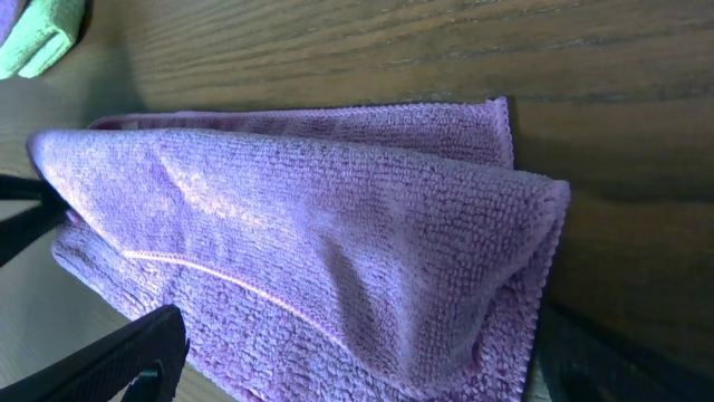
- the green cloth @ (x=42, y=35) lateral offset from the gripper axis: 28.2 cm left.
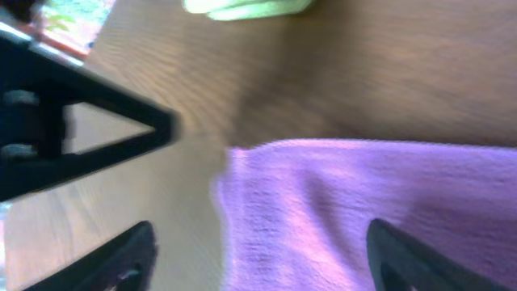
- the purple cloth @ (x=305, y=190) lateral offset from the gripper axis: 3.2 cm right.
